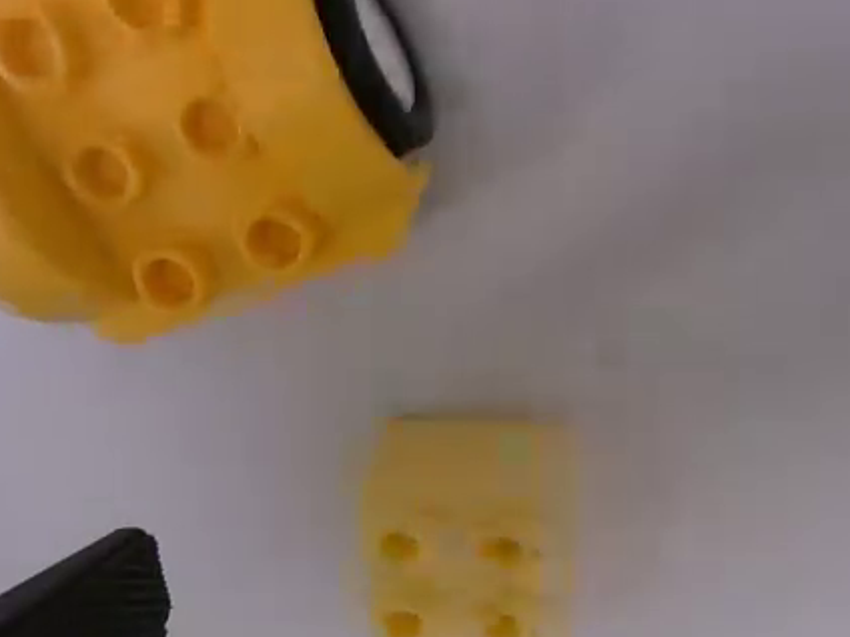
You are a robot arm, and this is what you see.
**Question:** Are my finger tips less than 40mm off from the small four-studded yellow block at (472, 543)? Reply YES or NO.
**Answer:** YES.

